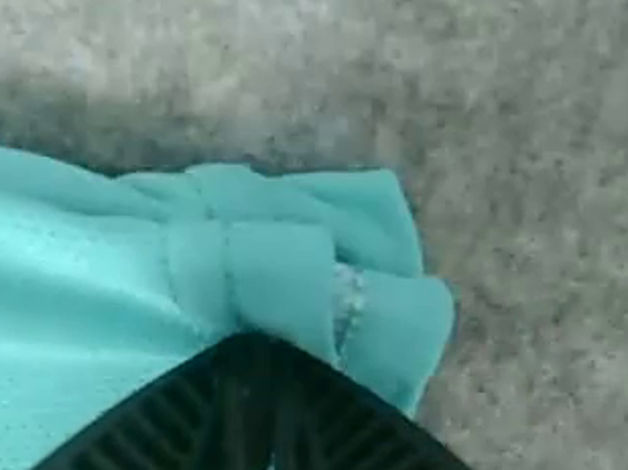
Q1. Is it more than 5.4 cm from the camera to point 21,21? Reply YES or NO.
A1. YES

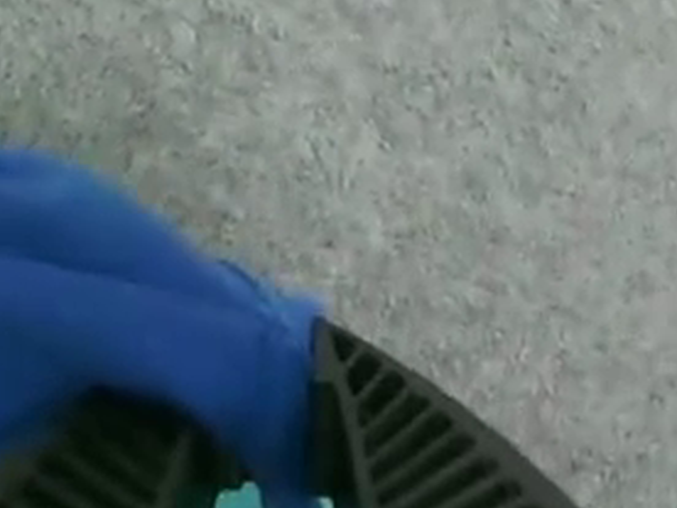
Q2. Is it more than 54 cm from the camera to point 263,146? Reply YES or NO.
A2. NO

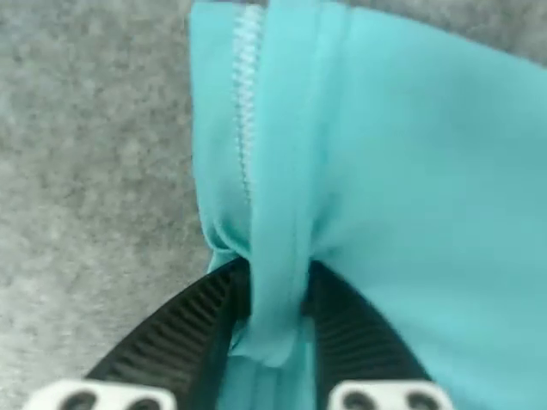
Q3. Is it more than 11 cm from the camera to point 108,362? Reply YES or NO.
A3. NO

